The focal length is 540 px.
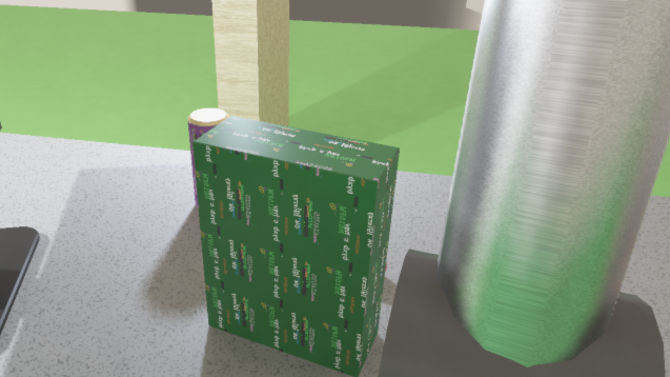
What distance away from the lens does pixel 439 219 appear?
74.4 cm

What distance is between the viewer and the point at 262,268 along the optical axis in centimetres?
47.8

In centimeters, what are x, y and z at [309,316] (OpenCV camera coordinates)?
(-2.3, 11.4, 48.4)

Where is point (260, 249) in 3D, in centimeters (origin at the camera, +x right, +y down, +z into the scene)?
(-6.6, 5.3, 46.9)

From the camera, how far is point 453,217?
9.50 inches

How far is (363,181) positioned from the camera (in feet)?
1.317

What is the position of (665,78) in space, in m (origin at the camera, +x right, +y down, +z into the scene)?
(0.111, -0.037, 0.193)

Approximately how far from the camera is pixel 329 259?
1.464ft

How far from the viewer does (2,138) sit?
89.8 cm

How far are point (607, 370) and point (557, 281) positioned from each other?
45 mm

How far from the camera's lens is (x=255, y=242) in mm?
468

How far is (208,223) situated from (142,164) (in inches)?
16.35

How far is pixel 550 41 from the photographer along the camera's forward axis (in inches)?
7.55

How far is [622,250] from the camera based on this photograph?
21.8 centimetres
